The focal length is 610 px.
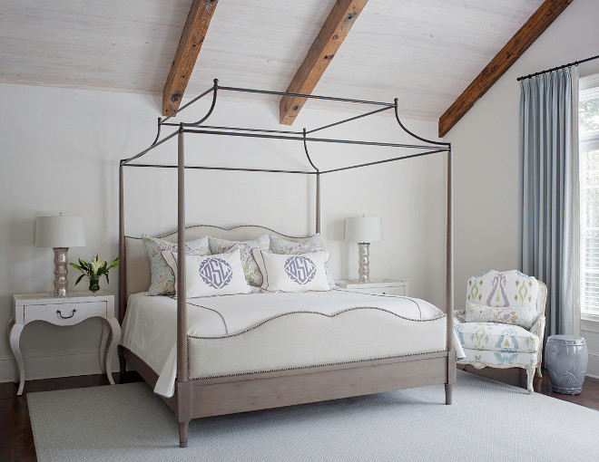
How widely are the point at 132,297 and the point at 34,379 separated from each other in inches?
37.2

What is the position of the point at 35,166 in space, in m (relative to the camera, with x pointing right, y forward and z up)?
(-1.98, 4.61, 0.49)

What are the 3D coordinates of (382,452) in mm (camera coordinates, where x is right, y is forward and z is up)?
(418, 3088, -1117)

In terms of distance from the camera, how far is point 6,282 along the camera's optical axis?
14.9 ft

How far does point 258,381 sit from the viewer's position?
3.35 metres

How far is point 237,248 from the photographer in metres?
4.62

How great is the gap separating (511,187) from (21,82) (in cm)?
409

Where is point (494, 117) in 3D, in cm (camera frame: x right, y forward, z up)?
(177, 558, 104)

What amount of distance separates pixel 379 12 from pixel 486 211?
2.15m

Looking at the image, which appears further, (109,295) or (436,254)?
(436,254)

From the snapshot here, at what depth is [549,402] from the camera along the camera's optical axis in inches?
156

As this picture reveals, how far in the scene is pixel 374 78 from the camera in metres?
5.38

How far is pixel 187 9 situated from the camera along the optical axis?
4141 millimetres

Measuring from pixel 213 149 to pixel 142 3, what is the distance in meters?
1.46

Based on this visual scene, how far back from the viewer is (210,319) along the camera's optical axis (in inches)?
132

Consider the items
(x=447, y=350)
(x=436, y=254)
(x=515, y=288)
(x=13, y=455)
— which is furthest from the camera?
(x=436, y=254)

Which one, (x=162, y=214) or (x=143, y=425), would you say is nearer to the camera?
(x=143, y=425)

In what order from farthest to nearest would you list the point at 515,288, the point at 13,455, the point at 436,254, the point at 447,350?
the point at 436,254, the point at 515,288, the point at 447,350, the point at 13,455

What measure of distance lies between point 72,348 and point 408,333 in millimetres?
2593

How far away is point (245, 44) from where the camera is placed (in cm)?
464

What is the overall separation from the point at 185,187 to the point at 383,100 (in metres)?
2.03

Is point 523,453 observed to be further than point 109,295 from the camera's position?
No

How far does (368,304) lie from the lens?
387 cm
